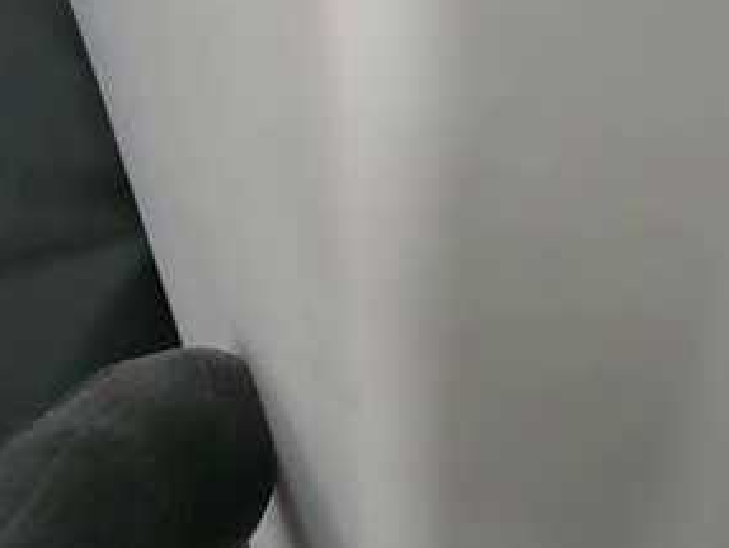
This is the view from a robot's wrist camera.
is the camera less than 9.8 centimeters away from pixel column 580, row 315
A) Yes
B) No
A) Yes
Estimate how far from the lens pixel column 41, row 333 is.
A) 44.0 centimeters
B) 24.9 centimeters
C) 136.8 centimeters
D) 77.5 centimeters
B) 24.9 centimeters
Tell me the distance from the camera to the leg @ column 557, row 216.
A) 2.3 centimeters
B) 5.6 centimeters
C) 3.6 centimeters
B) 5.6 centimeters
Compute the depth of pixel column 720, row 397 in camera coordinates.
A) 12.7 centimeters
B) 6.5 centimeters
B) 6.5 centimeters
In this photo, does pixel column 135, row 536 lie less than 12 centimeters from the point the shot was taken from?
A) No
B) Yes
B) Yes
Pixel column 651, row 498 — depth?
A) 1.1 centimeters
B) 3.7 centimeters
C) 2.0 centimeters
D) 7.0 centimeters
D) 7.0 centimeters
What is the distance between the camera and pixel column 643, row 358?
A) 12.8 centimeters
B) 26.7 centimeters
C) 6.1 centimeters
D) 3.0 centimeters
C) 6.1 centimeters
